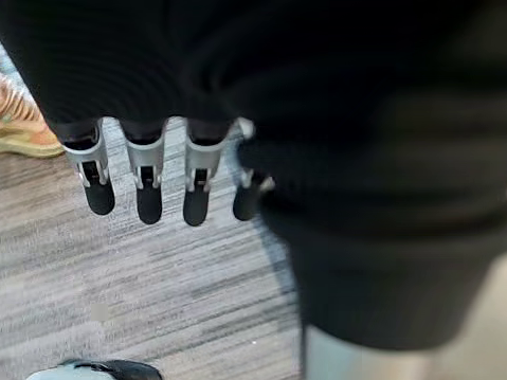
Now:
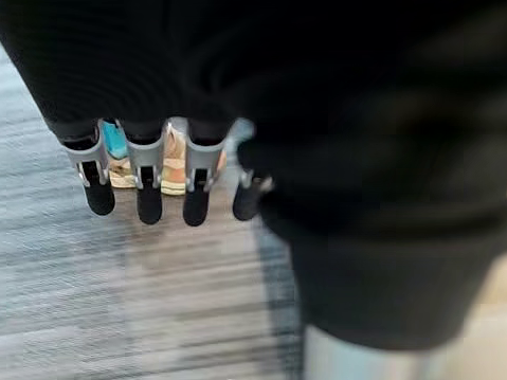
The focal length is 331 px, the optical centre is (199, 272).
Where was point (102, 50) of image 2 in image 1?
on the gripper
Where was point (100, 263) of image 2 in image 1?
[106, 256]
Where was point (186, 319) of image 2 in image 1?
[200, 294]
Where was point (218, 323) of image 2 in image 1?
[231, 292]
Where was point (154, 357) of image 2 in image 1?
[176, 336]
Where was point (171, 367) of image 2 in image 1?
[195, 342]
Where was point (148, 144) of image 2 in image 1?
on the gripper
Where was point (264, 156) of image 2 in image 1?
on the gripper
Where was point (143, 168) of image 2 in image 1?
on the gripper
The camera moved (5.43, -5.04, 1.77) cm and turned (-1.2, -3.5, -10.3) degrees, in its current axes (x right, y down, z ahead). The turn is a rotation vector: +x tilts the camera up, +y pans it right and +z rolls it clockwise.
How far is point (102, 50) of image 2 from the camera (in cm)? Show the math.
Match in image 1: it moves with the camera, so can't triangulate
Depth ≈ 6.9 cm
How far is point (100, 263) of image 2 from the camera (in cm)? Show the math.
Match in image 1: (106, 256)
Lens distortion: small
Corrected for the turn = (106, 256) rotated by (1.2, 3.5, 10.3) degrees = (132, 235)
Shift in x = 132 - 100 = 32 px
Pixels from centre = 132 - 199 = -67 px
Depth = (focal length × move right - pixels from centre × move ahead) / shift = (331 × 5.43 - (-67) × 1.77) / 32 = (1797.33 - (-118.59)) / 32 = 1915.92 / 32 = 59.9 cm
